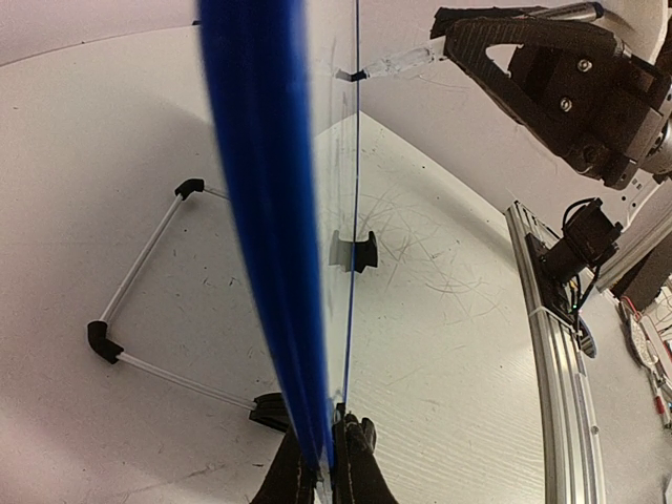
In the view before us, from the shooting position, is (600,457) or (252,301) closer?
(252,301)

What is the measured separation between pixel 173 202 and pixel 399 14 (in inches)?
20.53

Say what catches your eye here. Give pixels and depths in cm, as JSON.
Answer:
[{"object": "aluminium rail", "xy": [558, 357], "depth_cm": 37.7}]

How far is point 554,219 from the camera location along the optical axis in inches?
25.48

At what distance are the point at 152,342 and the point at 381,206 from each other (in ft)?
1.009

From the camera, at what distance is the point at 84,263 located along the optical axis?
0.186m

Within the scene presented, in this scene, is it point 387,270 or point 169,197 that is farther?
point 387,270

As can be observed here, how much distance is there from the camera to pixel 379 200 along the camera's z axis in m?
0.426

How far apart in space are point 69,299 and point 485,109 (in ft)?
2.137

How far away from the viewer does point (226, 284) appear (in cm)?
23.5

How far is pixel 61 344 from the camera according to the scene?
148mm

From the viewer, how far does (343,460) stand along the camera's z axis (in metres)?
0.070

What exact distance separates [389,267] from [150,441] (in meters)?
0.262

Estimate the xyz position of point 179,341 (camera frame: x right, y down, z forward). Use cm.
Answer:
(-8.5, 5.5, 18.9)

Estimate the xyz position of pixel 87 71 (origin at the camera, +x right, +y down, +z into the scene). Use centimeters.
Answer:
(-27.6, -20.0, 31.4)

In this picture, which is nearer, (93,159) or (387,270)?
(93,159)

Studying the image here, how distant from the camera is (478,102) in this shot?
0.565 m

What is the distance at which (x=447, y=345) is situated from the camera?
30.8cm
